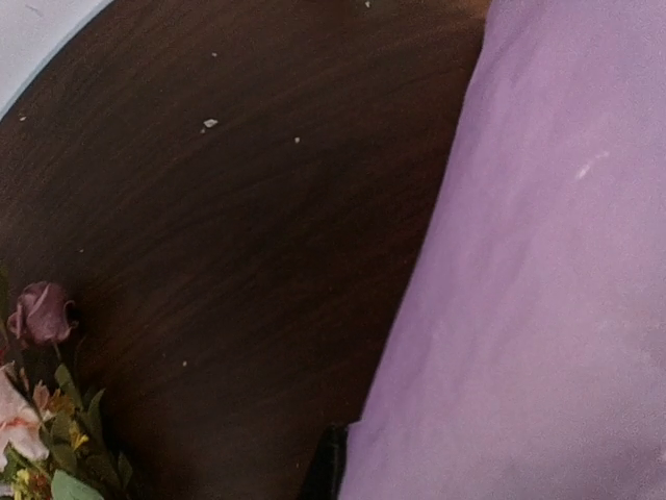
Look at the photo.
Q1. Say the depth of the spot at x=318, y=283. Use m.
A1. Relative to the camera, the spot at x=318, y=283 sits at a depth of 0.180 meters.

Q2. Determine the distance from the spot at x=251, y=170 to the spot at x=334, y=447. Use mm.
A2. The spot at x=251, y=170 and the spot at x=334, y=447 are 149 millimeters apart.

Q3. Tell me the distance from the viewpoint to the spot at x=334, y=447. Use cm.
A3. The spot at x=334, y=447 lies at roughly 7.8 centimeters from the camera.

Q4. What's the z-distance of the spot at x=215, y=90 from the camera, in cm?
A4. From the viewpoint of this photo, the spot at x=215, y=90 is 18.5 centimeters away.

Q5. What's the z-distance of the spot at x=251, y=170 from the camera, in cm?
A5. The distance between the lens and the spot at x=251, y=170 is 18.3 centimeters.

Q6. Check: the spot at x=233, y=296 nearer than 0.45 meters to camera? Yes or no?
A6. yes

